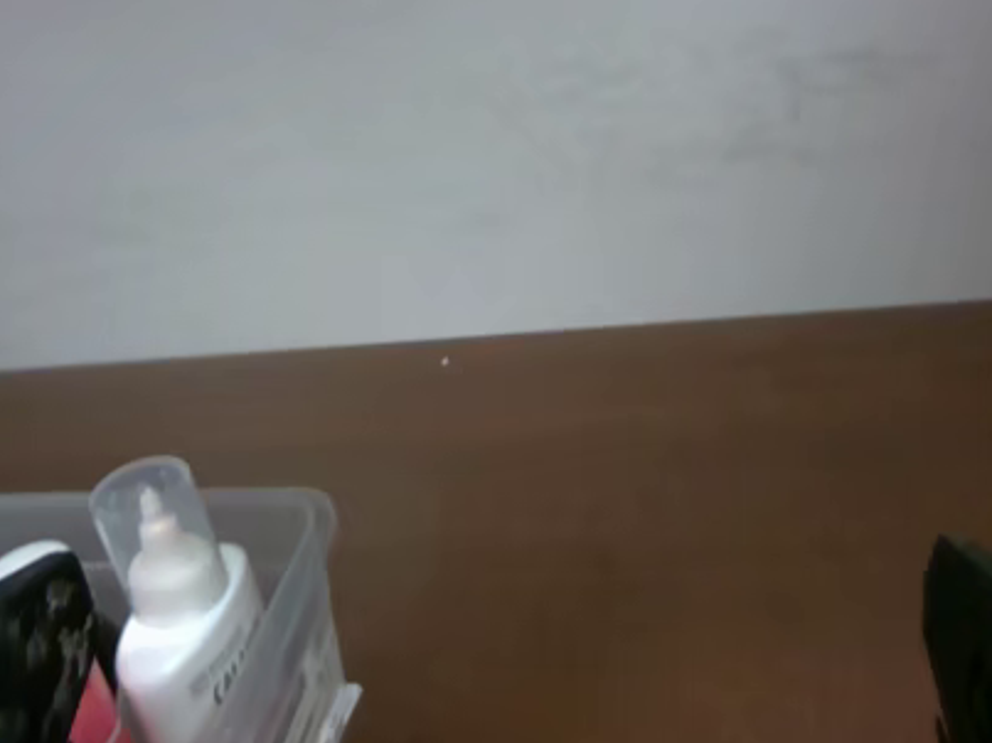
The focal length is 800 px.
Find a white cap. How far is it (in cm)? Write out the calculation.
Pixel: (148, 510)
Endpoints: (130, 466), (189, 615)
Size in pixels = √((189 − 130)² + (615 − 466)²) = 160 px
Real size ≈ 5.0 cm
Distance = focal length × real size / size in pixels = 800 × 5.0 / 160 = 25.0 cm
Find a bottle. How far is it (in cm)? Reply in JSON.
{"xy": [185, 579], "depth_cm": 25.0}
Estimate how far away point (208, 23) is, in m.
0.604
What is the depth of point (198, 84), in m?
0.623
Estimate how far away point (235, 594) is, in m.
0.262
